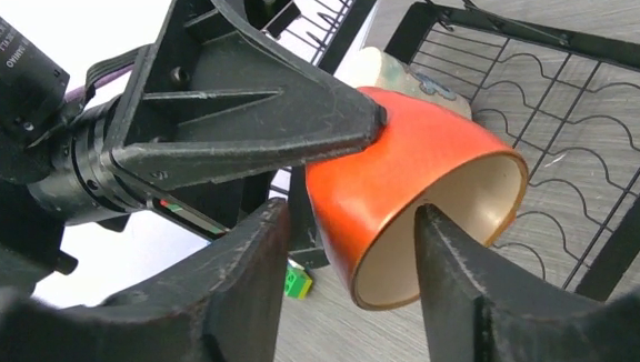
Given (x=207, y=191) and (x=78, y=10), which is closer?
(x=207, y=191)

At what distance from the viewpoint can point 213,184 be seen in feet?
0.615

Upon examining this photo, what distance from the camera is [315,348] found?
0.671 metres

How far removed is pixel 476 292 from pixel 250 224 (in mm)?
61

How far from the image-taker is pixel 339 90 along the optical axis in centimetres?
13.7

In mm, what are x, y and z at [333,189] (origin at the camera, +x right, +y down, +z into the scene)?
(4, 2, 133)

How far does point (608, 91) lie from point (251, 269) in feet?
1.437

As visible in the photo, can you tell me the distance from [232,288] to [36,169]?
0.187m

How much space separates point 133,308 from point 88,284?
0.772 m

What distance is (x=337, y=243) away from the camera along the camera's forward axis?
132 mm

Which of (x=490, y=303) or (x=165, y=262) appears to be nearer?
(x=490, y=303)

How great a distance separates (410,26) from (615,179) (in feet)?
1.171

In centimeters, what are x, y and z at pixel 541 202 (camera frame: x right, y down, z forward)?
(21.1, 2.1, 44.1)

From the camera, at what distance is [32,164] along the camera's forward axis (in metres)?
0.230

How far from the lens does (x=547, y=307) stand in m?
0.068

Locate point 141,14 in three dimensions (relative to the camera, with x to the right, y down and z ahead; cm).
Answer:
(-26.5, -24.9, 72.7)

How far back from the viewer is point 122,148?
15.0 centimetres

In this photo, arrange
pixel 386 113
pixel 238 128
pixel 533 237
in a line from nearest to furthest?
pixel 386 113, pixel 238 128, pixel 533 237

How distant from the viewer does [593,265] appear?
1.108 feet

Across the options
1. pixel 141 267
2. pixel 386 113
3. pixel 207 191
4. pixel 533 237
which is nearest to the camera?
pixel 386 113

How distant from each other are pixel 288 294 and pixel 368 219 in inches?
24.01

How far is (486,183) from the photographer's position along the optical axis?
146mm

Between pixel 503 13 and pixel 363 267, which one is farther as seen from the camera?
pixel 503 13
